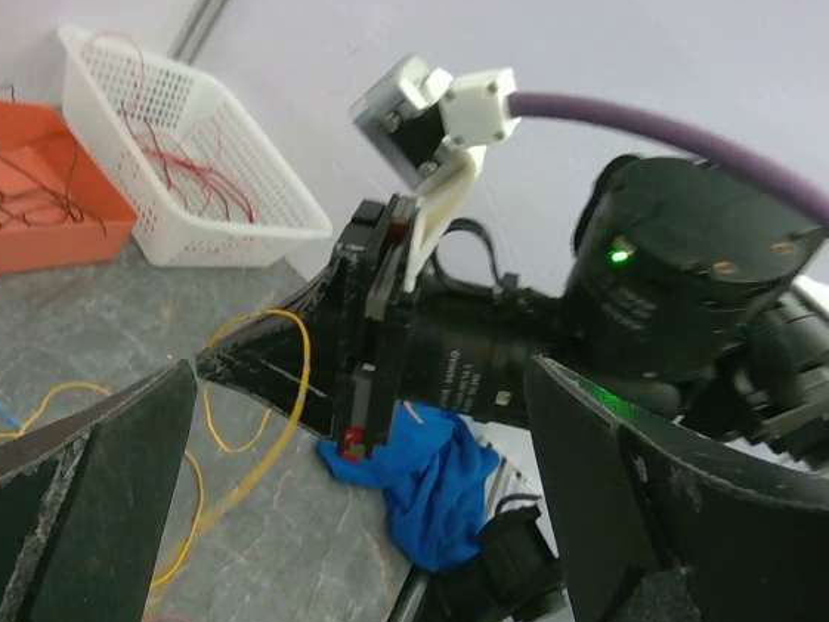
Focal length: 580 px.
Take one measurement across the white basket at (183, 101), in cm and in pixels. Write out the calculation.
True size ≈ 36.1 cm
Opposite edges: (86, 31), (259, 267)
Apparent size = √((259 - 86)² + (267 - 31)²) = 293 px
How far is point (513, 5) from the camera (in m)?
0.703
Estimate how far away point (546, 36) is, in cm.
69.8
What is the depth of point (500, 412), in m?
0.230
